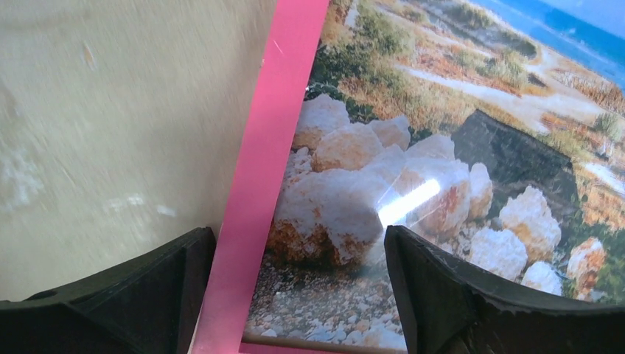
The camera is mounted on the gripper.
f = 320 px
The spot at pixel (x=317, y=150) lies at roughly 14.9 cm from the camera.
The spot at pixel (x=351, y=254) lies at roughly 15.9 cm from the camera.
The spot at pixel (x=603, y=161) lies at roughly 18.7 cm from the camera.
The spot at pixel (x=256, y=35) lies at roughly 14.1 cm from the camera.
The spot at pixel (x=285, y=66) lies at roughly 12.8 cm from the camera.
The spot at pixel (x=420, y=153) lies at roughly 16.0 cm from the camera.
